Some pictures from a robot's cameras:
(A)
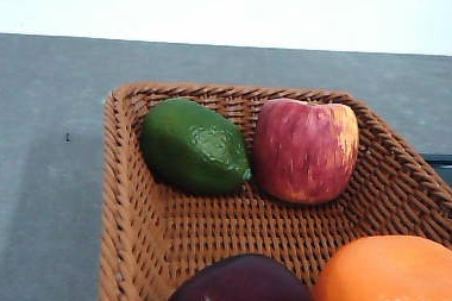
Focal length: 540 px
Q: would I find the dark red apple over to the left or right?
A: right
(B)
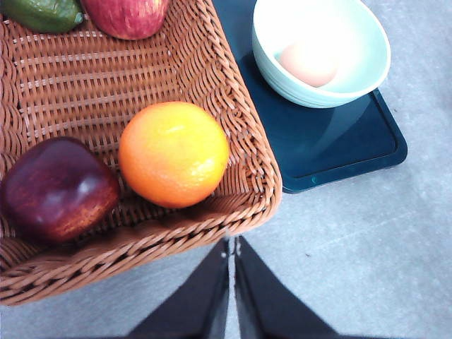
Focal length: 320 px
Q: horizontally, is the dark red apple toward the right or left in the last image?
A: left
